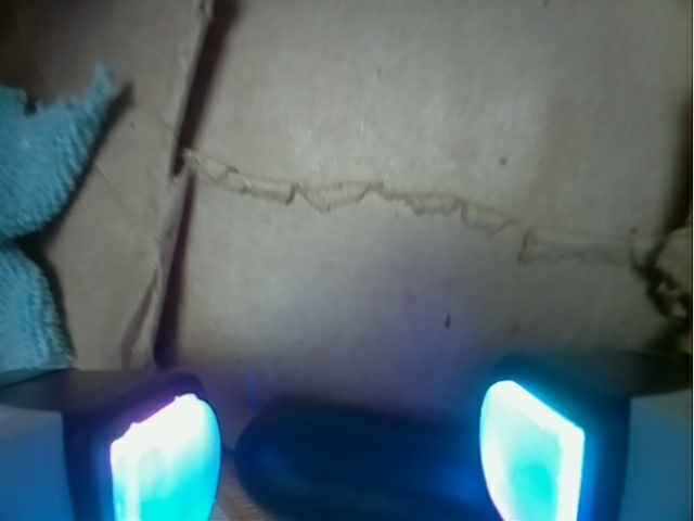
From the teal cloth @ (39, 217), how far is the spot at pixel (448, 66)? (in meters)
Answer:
~0.102 meters
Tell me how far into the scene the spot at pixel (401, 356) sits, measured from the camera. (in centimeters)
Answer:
8.0 centimeters or so.
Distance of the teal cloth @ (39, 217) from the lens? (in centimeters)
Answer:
The teal cloth @ (39, 217) sits about 8.5 centimeters away.
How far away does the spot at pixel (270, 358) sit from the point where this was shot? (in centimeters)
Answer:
The depth is 8.5 centimeters.
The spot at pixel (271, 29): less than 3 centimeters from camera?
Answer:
No
